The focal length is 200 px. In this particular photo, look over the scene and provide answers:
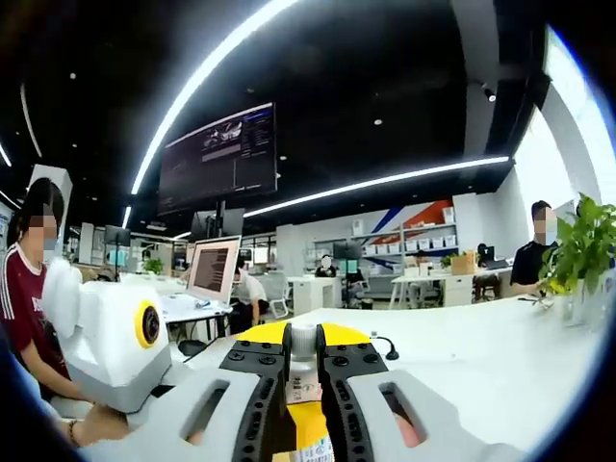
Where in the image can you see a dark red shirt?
[24,297]

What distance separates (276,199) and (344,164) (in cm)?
196.4

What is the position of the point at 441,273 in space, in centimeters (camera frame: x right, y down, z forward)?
(204.7, 65.2, 252.3)

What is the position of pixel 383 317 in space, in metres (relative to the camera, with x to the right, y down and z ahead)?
(0.366, 0.406, 0.843)

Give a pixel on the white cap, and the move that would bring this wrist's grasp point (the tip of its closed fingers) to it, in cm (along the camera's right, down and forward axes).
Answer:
(302, 339), offset (-1.3, 0.5, -2.7)

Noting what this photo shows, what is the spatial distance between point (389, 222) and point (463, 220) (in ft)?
6.540

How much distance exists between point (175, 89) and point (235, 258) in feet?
7.249

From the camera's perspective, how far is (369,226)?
17.292 ft

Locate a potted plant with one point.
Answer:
(582, 240)

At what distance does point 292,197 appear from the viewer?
15.529 feet

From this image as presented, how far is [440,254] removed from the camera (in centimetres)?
392.9

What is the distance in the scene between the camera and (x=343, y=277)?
4.357 meters

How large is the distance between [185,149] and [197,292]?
1.997ft

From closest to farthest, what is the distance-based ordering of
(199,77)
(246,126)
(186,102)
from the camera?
(246,126), (199,77), (186,102)

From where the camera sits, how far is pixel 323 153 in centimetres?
318.4

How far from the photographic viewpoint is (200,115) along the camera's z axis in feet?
6.969

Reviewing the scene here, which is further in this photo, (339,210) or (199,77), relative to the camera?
(339,210)

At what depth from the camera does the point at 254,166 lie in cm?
64.2

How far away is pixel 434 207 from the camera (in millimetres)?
4319

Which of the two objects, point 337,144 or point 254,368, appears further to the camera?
point 337,144
